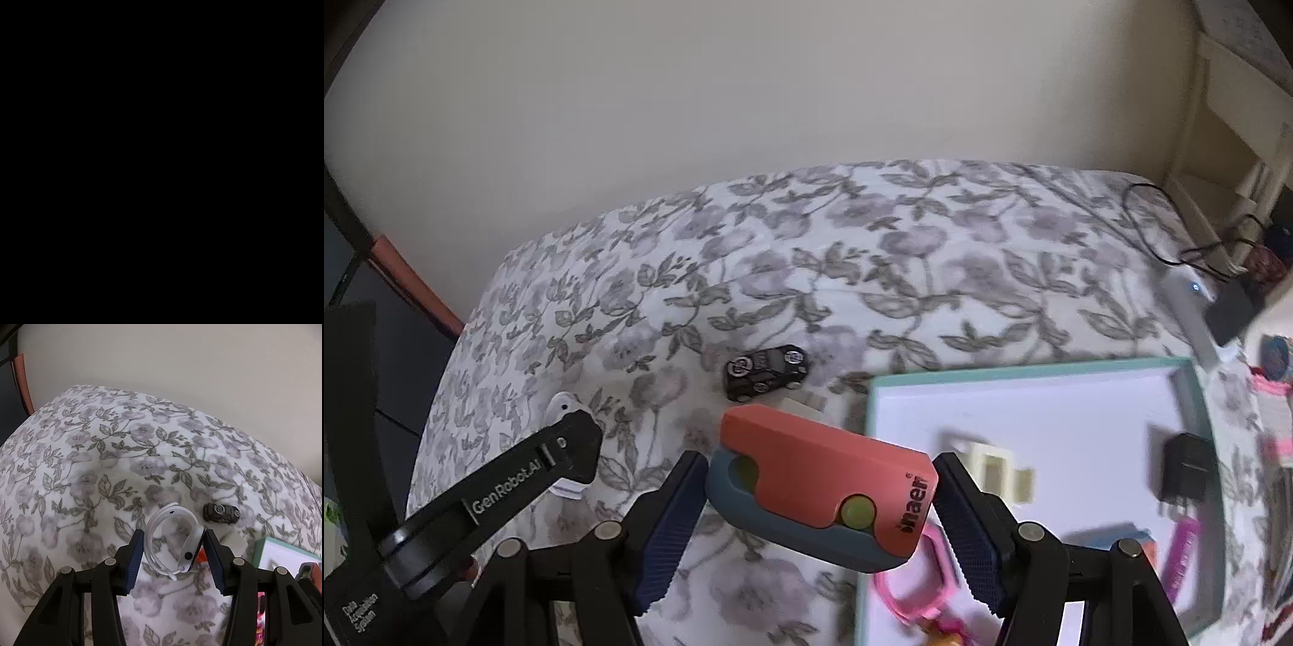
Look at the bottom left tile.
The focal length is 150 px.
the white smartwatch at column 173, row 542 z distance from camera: 9.2 in
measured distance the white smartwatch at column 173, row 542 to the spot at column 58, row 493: 9.5 in
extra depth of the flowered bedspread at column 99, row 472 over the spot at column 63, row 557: 3.5 in
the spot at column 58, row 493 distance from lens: 10.1 in
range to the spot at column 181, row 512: 5.3 in
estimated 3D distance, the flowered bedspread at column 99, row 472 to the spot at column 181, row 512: 8.5 in
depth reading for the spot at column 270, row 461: 14.2 in
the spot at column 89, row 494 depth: 10.3 in
